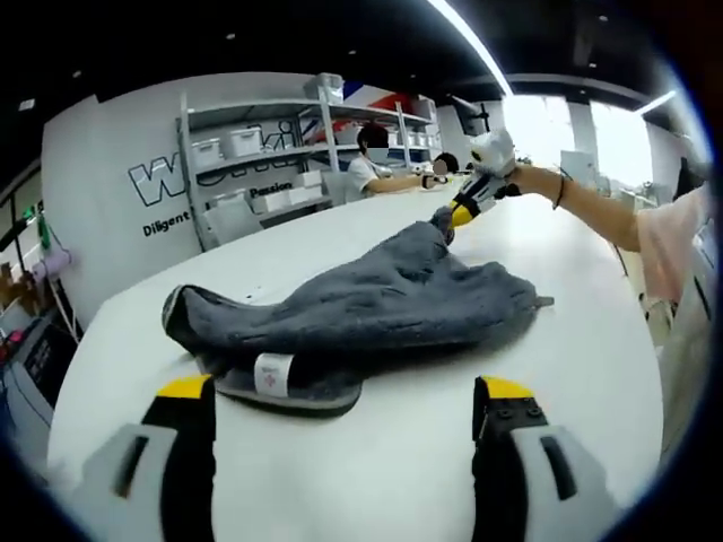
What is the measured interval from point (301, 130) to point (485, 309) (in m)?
3.015

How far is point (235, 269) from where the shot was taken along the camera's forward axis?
21.82 inches

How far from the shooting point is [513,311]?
0.723ft

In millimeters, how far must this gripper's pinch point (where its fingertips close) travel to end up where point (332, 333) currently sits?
78

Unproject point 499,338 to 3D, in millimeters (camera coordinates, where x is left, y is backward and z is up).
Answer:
(-147, -209, -68)

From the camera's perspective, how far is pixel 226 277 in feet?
1.716

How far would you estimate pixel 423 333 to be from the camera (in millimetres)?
202

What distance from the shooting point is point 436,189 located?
53.88 inches

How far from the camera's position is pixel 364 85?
3.087 meters

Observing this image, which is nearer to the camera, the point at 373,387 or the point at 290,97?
the point at 373,387

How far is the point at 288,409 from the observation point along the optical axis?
176mm

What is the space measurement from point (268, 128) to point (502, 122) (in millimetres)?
5179

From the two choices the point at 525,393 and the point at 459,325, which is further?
the point at 459,325

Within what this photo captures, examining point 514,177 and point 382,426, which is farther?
point 514,177

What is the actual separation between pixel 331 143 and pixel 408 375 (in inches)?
103.22

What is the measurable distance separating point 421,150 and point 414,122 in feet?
2.026

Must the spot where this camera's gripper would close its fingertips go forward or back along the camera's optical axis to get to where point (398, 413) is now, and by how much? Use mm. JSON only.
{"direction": "forward", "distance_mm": 35}

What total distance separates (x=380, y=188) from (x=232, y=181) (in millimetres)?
1596

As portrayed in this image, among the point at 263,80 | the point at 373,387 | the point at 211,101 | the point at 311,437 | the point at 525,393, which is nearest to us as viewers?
the point at 525,393

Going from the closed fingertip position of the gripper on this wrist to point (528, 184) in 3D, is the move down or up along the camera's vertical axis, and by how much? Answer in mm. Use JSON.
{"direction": "up", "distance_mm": 212}

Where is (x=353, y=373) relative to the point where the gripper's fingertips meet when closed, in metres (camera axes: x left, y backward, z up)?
(0.002, -0.076, -0.040)

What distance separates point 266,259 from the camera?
1.972 ft

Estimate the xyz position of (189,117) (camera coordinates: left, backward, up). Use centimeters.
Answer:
(141.4, -129.3, 129.2)

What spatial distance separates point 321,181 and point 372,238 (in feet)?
6.813

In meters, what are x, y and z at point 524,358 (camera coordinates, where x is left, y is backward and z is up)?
(-0.157, -0.174, -0.081)

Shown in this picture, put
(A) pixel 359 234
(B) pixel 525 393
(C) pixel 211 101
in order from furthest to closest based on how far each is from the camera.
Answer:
(C) pixel 211 101 → (A) pixel 359 234 → (B) pixel 525 393

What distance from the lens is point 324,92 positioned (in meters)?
2.153
